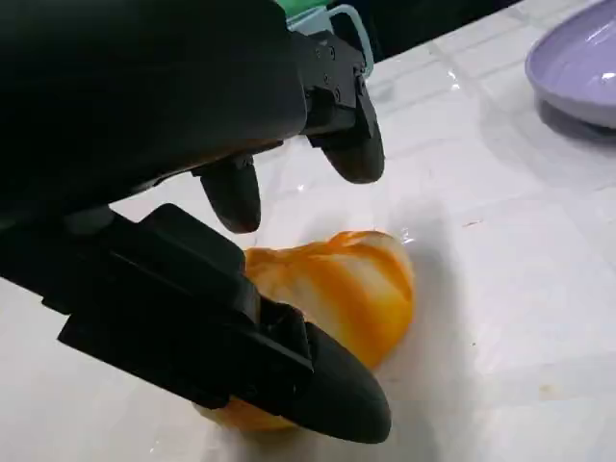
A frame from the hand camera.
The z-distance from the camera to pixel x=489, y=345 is 14.3 cm.
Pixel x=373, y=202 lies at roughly 25.3 cm from the camera.
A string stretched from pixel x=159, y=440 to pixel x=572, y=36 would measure 34.8 cm.
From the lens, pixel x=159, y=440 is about 17.5 cm away.
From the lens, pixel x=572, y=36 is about 25.4 cm away.
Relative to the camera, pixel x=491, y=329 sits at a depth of 14.8 cm.
